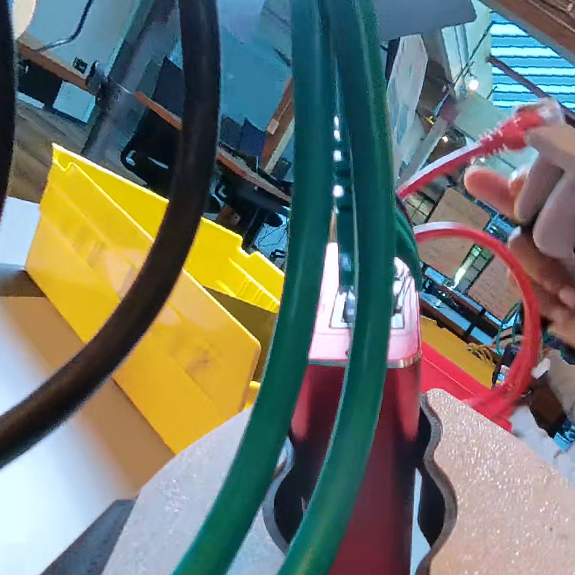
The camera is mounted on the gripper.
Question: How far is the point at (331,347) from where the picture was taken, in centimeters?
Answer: Its depth is about 10.5 cm.

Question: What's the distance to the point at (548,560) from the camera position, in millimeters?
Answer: It's 72 mm away.

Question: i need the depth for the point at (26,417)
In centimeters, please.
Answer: 7.0 cm, roughly.

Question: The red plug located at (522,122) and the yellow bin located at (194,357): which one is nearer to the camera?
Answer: Pretty sure it's the red plug.

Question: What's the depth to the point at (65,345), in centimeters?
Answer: It's 45.3 cm away.

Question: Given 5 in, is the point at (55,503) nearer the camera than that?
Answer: No.

